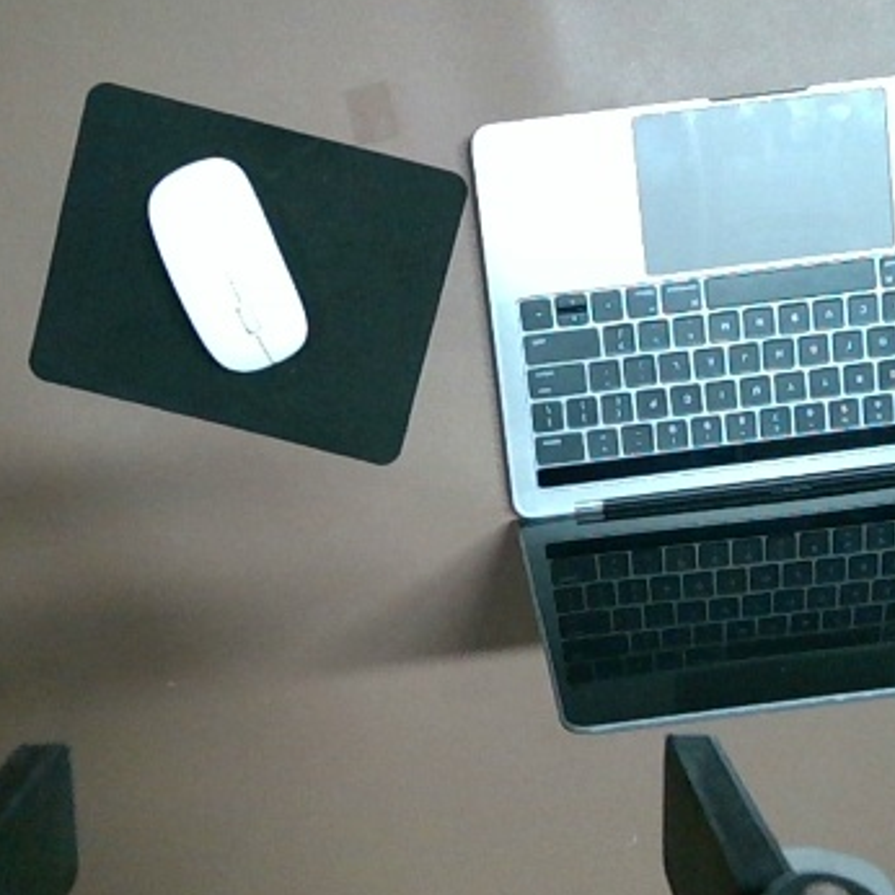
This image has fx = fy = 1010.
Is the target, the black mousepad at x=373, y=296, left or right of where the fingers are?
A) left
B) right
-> A
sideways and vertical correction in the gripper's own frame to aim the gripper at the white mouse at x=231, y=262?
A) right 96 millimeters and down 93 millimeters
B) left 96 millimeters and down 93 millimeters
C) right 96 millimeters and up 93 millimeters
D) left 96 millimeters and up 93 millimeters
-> D
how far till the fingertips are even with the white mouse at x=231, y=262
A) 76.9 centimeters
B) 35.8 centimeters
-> B
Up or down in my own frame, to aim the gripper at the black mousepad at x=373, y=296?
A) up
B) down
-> A
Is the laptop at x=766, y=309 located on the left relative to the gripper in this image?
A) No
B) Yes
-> A
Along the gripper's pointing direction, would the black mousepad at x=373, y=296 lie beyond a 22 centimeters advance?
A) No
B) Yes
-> B
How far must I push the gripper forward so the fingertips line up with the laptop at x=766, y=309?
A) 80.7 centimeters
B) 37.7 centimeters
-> B
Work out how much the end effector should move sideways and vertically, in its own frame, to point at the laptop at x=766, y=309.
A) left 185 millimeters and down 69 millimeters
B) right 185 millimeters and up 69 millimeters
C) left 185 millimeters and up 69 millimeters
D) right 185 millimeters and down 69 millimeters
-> B
